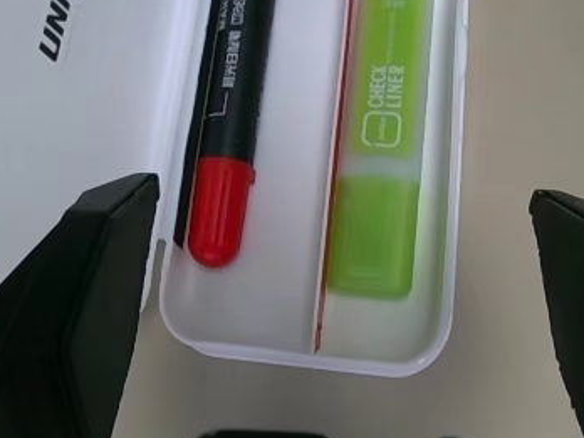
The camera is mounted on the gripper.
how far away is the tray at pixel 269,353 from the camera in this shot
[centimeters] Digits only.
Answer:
19.4
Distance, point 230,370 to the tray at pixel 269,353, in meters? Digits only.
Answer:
0.017
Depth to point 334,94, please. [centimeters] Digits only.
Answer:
21.8
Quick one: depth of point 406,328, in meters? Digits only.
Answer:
0.197
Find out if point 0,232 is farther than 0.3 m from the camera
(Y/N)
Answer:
N.
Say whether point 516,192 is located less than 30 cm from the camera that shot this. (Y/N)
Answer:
Y.
